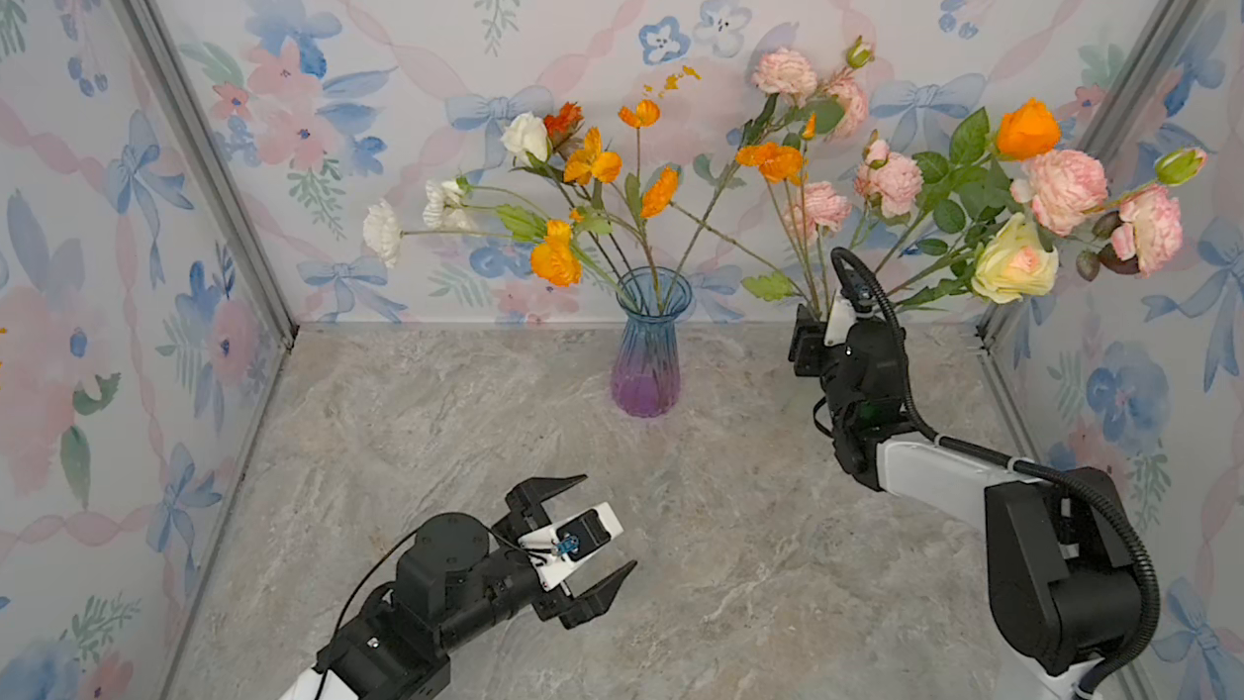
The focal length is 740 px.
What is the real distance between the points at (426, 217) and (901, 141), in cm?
66.0
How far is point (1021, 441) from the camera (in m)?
1.119
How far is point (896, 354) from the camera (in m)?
0.746
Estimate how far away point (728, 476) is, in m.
1.052
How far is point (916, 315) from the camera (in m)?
1.270
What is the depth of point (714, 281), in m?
1.188
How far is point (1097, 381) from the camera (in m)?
1.022
